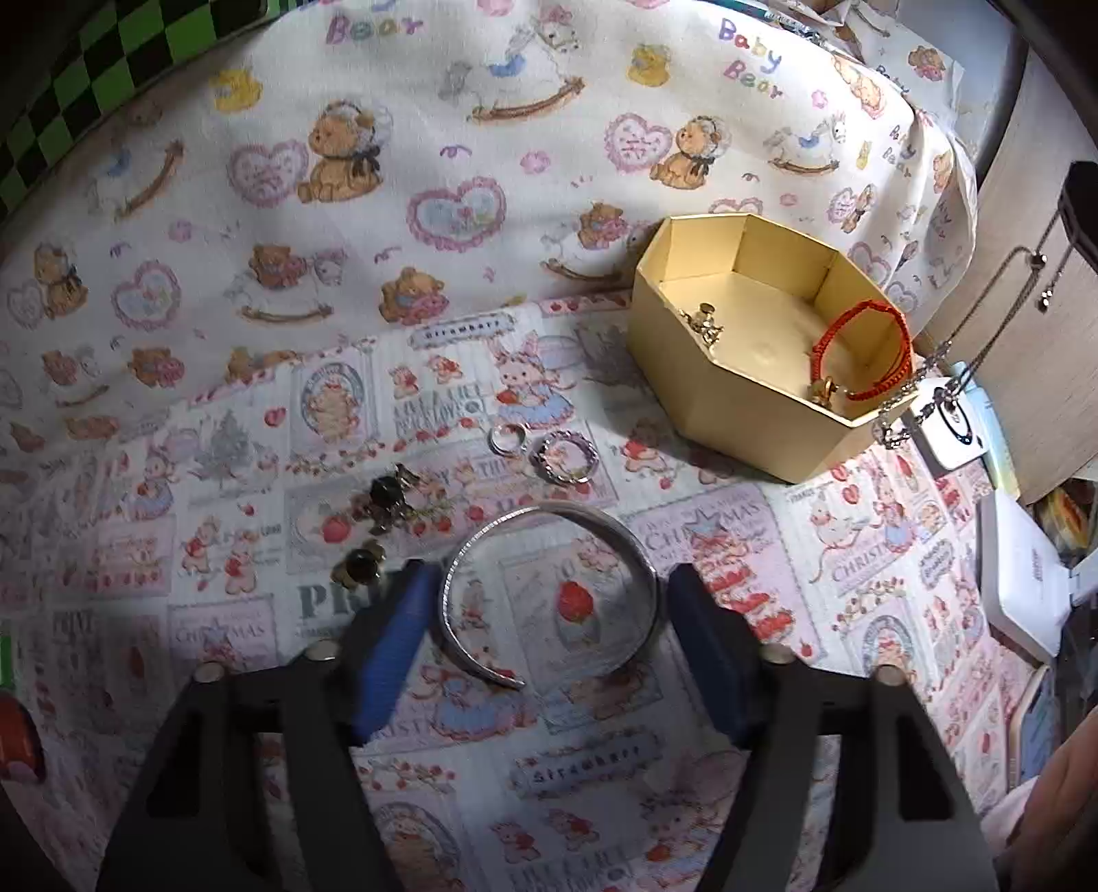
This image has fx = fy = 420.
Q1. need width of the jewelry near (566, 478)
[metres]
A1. 0.02

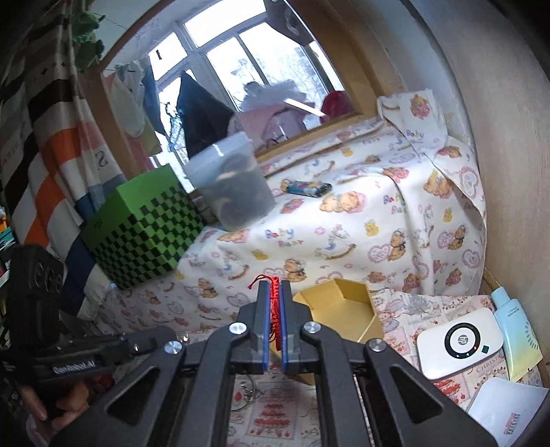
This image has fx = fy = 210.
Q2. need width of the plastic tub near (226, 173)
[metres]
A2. 0.08

